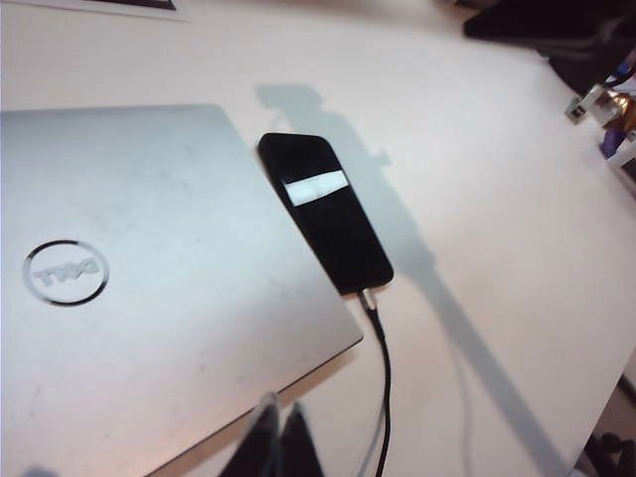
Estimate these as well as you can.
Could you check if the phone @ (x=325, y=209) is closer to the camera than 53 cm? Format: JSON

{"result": true}

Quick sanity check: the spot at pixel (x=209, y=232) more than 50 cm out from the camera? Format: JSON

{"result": false}

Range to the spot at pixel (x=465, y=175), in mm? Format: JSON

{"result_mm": 592}

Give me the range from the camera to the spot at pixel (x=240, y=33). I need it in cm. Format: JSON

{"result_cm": 49.0}

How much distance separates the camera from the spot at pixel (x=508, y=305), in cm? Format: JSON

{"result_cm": 48.4}

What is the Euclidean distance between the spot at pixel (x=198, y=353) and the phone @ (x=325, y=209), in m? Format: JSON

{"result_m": 0.181}

